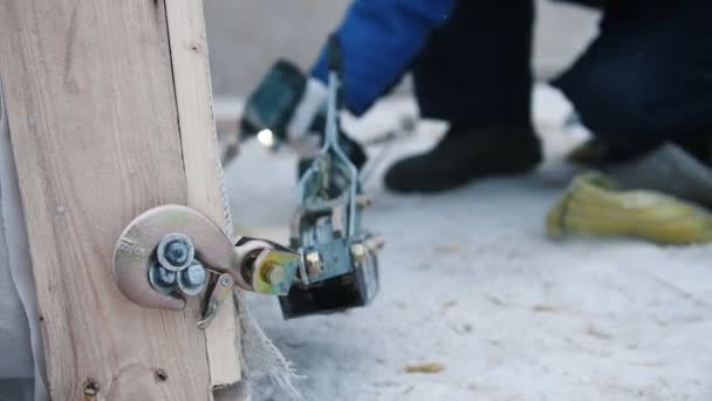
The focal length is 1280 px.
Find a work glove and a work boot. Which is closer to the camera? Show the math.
Work glove: at (627, 213), depth ≈ 184.2 cm
Work boot: at (466, 158), depth ≈ 228.4 cm
Depths: 184.2 < 228.4
Closer to the camera: work glove
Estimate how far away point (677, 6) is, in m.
1.971
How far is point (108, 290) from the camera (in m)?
1.242
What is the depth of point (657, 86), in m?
1.957
